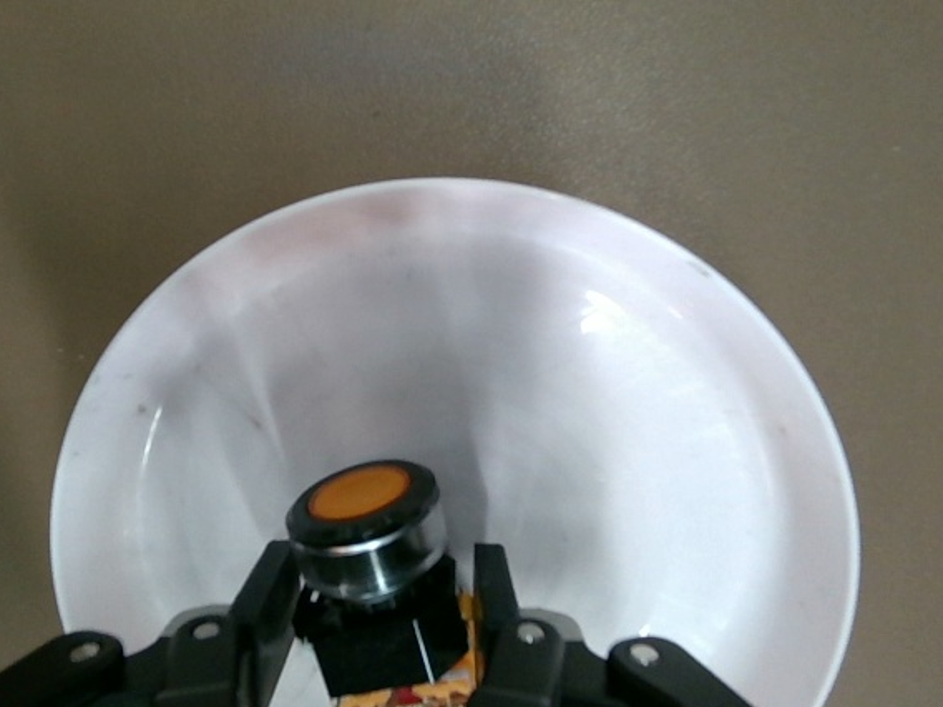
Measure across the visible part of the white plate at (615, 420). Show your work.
True size ≈ 16.9 cm
Edges: (86, 386), (850, 487)
Size in the image = sqrt((850 - 86)^2 + (487 - 386)^2) = 771 px
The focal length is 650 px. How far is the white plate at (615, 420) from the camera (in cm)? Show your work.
Distance from the camera = focal length * true size / size in the image = 650 * 16.9 / 771 = 14.2 cm
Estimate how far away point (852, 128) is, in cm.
13.9
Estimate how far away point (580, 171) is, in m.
0.144
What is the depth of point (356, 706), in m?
0.140
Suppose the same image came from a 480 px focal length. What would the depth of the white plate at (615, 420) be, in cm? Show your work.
Distance from the camera = focal length * true size / size in the image = 480 * 16.9 / 771 = 10.5 cm
